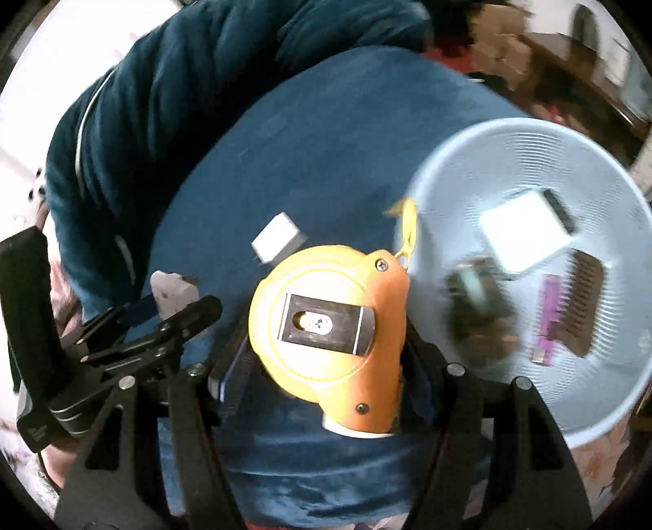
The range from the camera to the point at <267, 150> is 0.373 m.
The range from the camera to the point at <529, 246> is 0.153 m.
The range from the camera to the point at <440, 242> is 0.190 m.
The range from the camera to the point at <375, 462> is 0.159 m.
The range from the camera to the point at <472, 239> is 0.189 m.
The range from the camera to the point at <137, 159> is 0.349 m.
